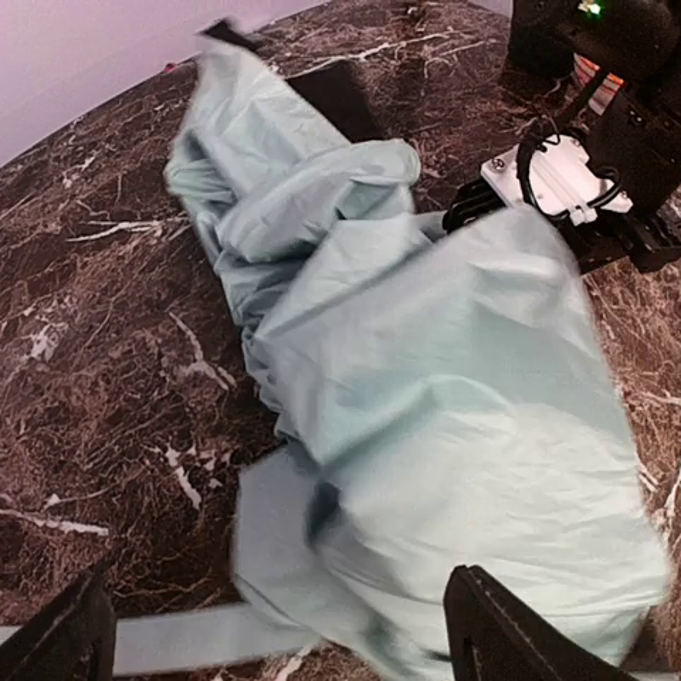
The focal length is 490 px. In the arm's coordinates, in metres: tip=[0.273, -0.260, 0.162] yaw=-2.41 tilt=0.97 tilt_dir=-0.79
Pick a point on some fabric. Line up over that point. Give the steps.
Fabric: pixel (432, 369)
Where the gripper would land: (298, 605)
Offset right in the image: about 0.049 m
Offset up in the image: about 0.073 m
Image right, in the arm's axes = (cos(yaw), sin(yaw)) = (cos(-2.41), sin(-2.41)) = (-0.744, -0.668)
Image up, in the arm's axes = (-sin(yaw), cos(yaw)) = (0.668, -0.744)
Move = offset right * image right + offset up * image up = 0.049 * (-0.744, -0.668) + 0.073 * (0.668, -0.744) = (0.012, -0.087) m
Goal = tip + move = (0.273, -0.260) + (0.012, -0.087) = (0.285, -0.347) m
Length of the move = sqrt(0.012^2 + (-0.087)^2) = 0.088 m
Lined up already (within 0.02 m)? 0.088 >= 0.02, so no
